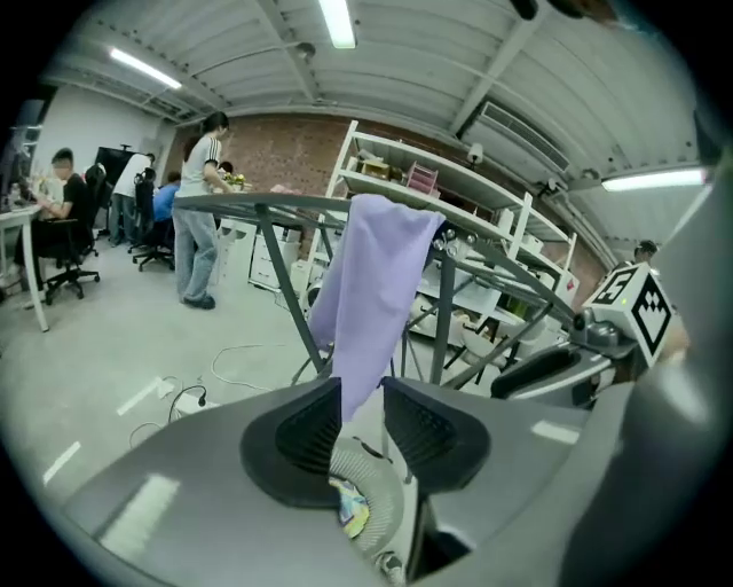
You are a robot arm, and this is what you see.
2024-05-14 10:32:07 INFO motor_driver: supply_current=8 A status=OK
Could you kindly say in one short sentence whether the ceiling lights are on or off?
The ceiling lights are on.
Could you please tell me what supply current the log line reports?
The log line reports a supply current of 8 A.
Pixel (367, 299) from the garment seen at (372, 297), distance?
0.01 m
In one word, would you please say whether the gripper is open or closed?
Open
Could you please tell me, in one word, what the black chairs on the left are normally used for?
Sitting
In this photo, does the garment seen at (372, 297) lie less than 0.16 m from the point the shot was taken from? True or false?
False
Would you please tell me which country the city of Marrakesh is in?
Morocco
